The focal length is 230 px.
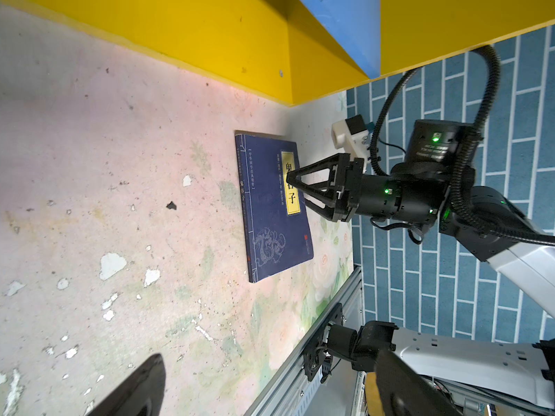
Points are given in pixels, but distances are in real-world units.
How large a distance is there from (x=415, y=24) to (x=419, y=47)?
0.075 feet

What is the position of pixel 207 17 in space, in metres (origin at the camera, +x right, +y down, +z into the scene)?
(-0.072, -0.178, 0.245)

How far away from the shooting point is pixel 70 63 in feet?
0.54

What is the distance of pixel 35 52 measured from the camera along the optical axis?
150mm

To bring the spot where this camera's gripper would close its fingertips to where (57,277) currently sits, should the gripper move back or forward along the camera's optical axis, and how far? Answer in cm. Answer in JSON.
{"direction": "forward", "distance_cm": 6.2}

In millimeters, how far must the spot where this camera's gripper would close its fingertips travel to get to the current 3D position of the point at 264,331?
280

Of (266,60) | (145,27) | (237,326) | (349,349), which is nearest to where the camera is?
(145,27)

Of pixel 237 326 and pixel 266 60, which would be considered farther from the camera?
pixel 266 60

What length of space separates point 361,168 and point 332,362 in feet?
1.60

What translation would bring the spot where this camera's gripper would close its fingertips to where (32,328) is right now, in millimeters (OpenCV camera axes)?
(-157, 17, 50)

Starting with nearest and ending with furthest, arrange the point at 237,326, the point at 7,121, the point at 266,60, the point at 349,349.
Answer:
the point at 7,121
the point at 237,326
the point at 266,60
the point at 349,349

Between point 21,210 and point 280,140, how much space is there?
0.29 m

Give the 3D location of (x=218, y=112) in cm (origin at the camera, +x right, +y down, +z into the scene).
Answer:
(-6.9, -10.1, 27.2)

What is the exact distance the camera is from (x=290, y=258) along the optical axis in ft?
1.24

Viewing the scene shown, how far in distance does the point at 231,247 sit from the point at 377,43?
0.28 metres

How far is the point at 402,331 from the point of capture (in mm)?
439

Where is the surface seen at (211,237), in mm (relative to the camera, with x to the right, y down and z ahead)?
(-76, 33, 262)

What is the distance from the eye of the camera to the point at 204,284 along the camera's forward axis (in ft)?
0.83

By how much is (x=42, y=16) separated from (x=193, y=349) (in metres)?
0.28

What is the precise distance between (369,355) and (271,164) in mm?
386

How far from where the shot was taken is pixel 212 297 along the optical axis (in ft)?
0.86

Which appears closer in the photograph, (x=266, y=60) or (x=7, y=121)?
(x=7, y=121)

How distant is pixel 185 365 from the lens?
23.2cm

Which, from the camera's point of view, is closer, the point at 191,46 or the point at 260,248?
the point at 191,46

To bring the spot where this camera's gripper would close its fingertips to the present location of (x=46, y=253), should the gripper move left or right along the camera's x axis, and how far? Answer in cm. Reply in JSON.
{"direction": "left", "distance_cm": 15.1}

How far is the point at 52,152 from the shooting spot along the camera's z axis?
0.15 metres

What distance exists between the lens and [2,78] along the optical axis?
0.451 feet
